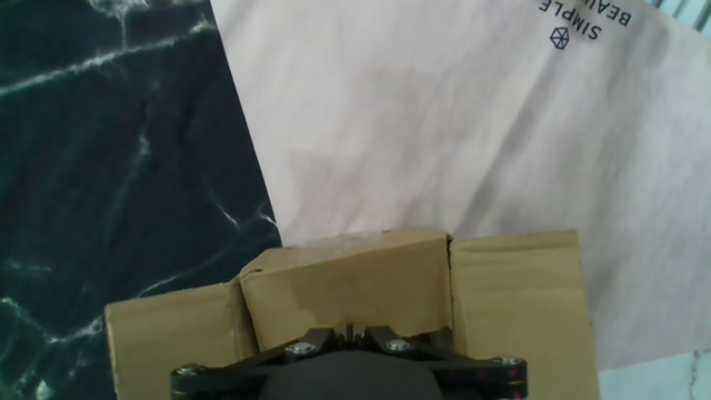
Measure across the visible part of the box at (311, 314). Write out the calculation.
Real size ≈ 21.0 cm
Edges: (106, 314), (587, 314)
Size in pixels = 587 - 106 = 481 px
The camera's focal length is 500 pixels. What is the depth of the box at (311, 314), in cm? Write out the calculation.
Distance = focal length × real size / size in pixels = 500 × 21.0 / 481 = 21.8 cm
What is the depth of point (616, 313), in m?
0.400
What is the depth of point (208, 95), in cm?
38.0
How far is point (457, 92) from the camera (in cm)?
39.5
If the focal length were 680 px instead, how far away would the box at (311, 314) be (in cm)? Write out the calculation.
Distance = focal length × real size / size in pixels = 680 × 21.0 / 481 = 29.7 cm
